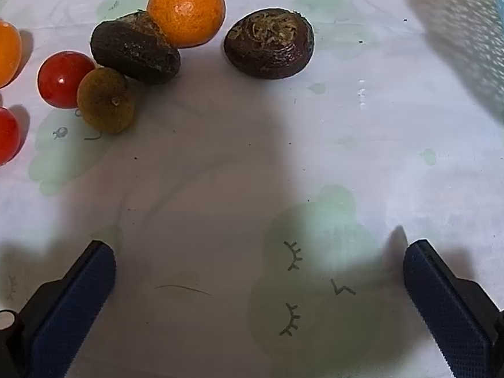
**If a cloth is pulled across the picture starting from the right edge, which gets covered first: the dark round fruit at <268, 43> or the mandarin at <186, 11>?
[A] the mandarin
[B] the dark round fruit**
B

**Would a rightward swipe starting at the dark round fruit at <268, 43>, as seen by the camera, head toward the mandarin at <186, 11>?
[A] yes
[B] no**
B

